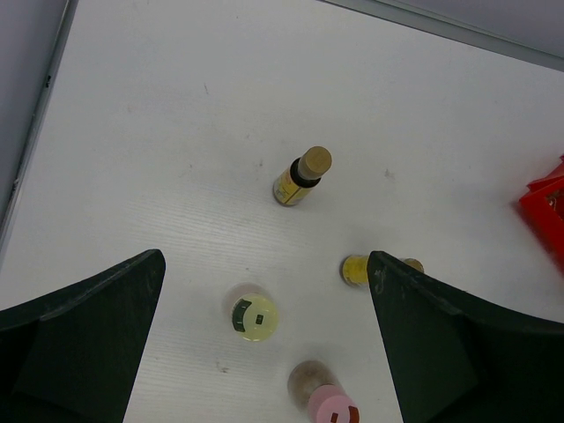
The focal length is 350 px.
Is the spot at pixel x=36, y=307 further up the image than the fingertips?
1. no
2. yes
1
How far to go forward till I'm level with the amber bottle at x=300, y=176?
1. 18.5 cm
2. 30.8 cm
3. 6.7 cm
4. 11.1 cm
1
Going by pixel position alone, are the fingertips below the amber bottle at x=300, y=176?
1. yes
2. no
1
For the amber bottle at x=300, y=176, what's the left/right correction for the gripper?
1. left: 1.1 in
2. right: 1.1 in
2
